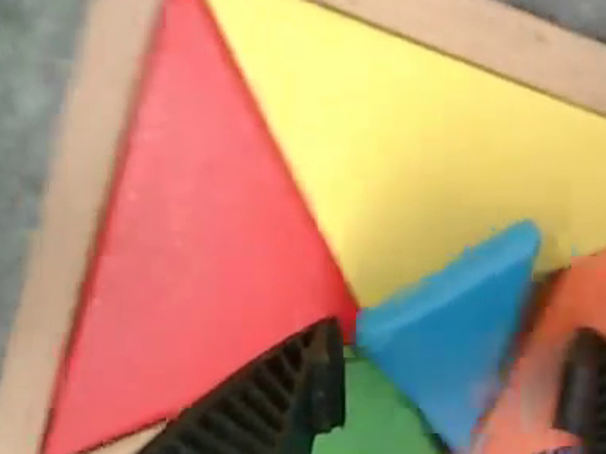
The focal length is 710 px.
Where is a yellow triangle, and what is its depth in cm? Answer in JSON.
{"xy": [426, 136], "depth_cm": 11.6}
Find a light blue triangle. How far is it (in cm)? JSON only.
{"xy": [450, 328], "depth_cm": 12.4}
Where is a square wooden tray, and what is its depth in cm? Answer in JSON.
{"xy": [79, 154], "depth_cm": 11.8}
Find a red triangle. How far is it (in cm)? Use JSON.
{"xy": [190, 249], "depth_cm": 12.4}
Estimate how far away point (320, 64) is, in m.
0.113
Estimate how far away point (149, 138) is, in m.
0.118
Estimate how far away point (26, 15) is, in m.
0.117
